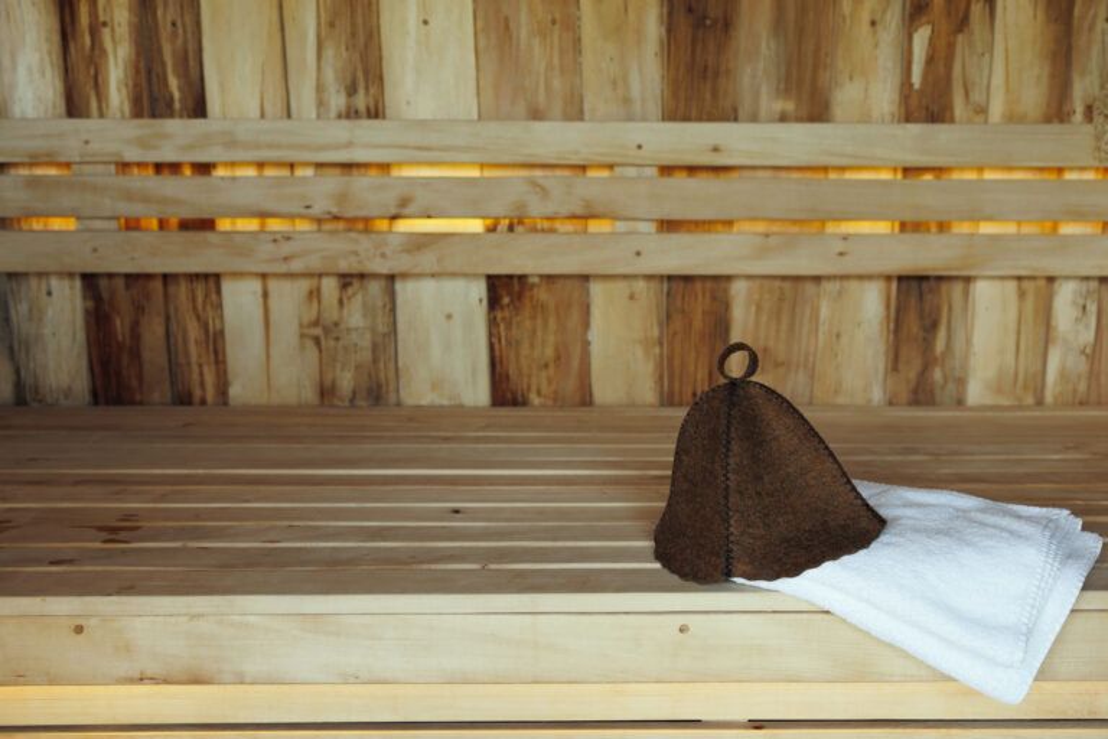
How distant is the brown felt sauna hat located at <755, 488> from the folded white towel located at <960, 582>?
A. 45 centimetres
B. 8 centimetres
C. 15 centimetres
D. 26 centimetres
D
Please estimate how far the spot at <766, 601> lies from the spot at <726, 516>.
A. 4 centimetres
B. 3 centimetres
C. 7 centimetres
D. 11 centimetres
D
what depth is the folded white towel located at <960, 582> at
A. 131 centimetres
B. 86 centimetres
A
